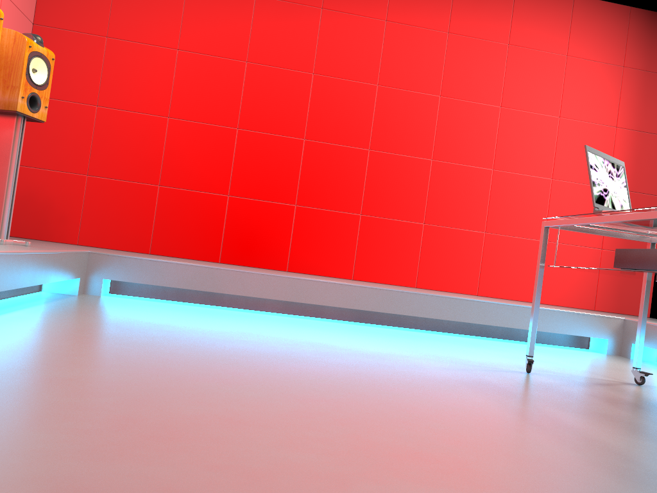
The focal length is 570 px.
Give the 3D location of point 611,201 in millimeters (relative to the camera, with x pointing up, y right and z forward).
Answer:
(184, 1168, 2346)

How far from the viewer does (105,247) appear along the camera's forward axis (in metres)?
4.06

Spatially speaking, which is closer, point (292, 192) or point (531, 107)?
point (292, 192)

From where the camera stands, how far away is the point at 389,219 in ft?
14.3

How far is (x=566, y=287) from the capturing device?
4.56 meters

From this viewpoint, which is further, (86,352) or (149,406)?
(86,352)

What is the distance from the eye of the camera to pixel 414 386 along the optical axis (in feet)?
6.24

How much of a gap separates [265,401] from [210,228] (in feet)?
9.33

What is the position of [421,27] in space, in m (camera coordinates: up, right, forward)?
(1.69, 0.72, 4.40)

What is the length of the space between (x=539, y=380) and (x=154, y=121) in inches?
123

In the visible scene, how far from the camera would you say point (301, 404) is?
147cm

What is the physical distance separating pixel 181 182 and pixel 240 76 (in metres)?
0.90

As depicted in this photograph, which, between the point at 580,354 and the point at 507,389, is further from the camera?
the point at 580,354

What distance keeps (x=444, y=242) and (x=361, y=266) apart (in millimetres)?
681

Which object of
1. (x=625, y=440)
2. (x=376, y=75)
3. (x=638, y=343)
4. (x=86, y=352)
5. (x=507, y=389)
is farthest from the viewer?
(x=376, y=75)

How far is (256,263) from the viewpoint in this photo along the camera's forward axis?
4211mm

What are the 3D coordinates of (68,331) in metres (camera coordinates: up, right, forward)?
(-0.31, -0.94, 2.06)

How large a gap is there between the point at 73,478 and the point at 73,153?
3.61 meters

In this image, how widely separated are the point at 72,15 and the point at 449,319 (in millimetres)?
3351

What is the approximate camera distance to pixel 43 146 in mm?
4004

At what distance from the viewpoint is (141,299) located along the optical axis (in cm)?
340

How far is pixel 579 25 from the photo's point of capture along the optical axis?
458cm

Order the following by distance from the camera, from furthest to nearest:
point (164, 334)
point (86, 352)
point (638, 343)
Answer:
point (638, 343), point (164, 334), point (86, 352)
